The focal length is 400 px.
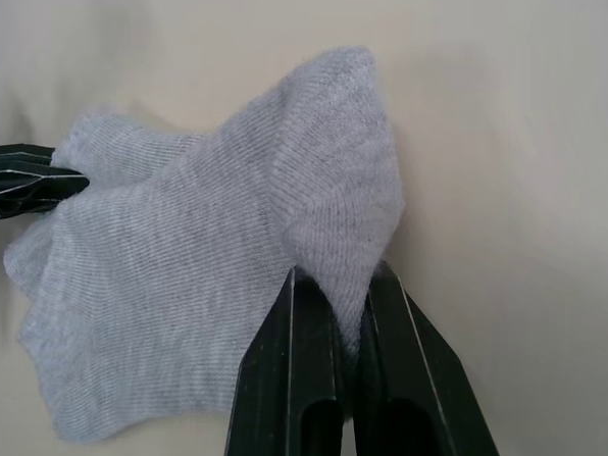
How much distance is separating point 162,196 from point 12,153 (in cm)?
9.5

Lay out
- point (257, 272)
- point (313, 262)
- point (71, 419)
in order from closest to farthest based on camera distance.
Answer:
1. point (313, 262)
2. point (257, 272)
3. point (71, 419)

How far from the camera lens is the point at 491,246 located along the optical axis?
0.281 feet

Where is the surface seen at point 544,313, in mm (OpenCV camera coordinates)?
(49, 18, 80)

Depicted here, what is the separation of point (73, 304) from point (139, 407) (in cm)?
5.1

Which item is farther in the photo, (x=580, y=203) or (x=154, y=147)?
(x=154, y=147)

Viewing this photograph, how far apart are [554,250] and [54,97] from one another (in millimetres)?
275

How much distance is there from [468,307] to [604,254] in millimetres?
28

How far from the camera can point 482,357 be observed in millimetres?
84

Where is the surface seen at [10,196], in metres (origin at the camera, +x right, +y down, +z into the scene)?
(-0.120, -0.013, 0.164)

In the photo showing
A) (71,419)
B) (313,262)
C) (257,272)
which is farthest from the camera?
(71,419)

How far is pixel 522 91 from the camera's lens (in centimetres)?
8.7

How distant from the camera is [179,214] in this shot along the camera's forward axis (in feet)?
0.39

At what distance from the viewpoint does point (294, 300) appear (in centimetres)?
6.7

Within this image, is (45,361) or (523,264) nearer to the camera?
(523,264)

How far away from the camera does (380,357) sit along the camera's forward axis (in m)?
0.06

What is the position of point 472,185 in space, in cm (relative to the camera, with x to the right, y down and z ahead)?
(3.8, -1.0, 8.9)

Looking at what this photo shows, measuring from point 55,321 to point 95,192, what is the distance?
51 mm

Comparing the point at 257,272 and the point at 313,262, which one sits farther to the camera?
the point at 257,272

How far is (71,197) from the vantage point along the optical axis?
162mm

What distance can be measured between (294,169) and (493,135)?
0.152ft

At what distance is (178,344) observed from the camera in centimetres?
11.4

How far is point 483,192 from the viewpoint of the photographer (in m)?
0.09
